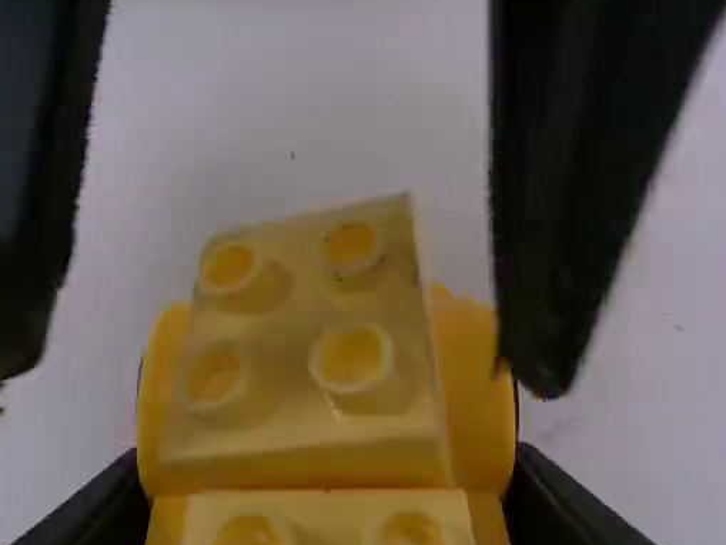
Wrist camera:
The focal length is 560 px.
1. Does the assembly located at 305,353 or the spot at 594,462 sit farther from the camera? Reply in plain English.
Given the assembly located at 305,353 and the spot at 594,462, the farther one from the lens is the spot at 594,462.
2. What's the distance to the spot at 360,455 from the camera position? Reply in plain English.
From the look of it, the spot at 360,455 is 2.6 inches from the camera.
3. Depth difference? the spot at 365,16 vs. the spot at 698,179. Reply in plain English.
The front-to-back separation from the spot at 698,179 back to the spot at 365,16 is 2.5 inches.
